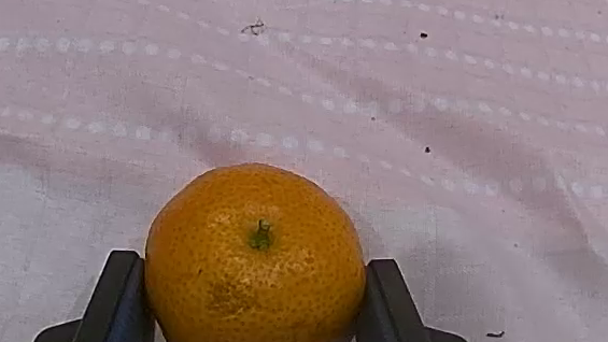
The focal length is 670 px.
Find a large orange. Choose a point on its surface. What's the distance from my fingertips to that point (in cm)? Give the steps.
Where the fingertips would meet: pixel (251, 287), depth ≈ 12.9 cm
Large orange: pixel (255, 275), depth ≈ 9.9 cm
Forward = object depth - fingertip depth = 9.9 - 12.9 = -3.0 cm
Right of the fingertips ≈ 0.0 cm
Down from the fingertips ≈ -1.0 cm
Distance = √(forward² + right² + down²) = √((-3.0)² + 0.0² + (-1.0)²) = 3.2 cm
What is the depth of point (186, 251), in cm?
10.4
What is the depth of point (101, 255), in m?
0.128
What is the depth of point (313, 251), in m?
0.103
